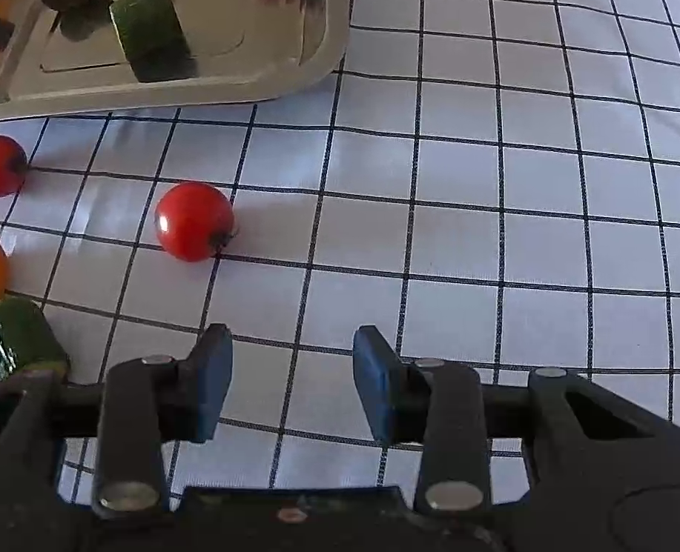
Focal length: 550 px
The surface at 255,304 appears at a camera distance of 23.5cm.
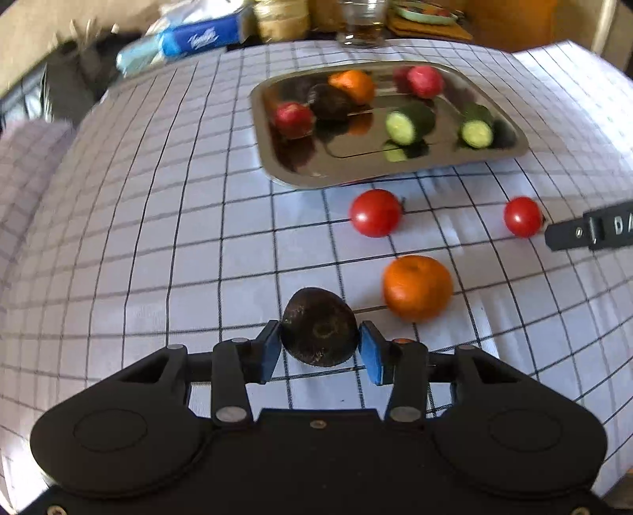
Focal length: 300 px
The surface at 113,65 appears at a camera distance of 52.3cm.
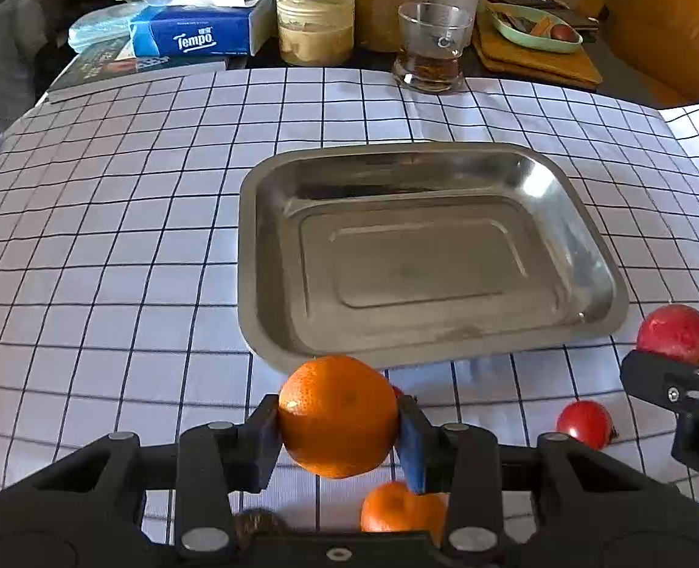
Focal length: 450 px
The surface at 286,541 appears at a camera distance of 5.9cm.
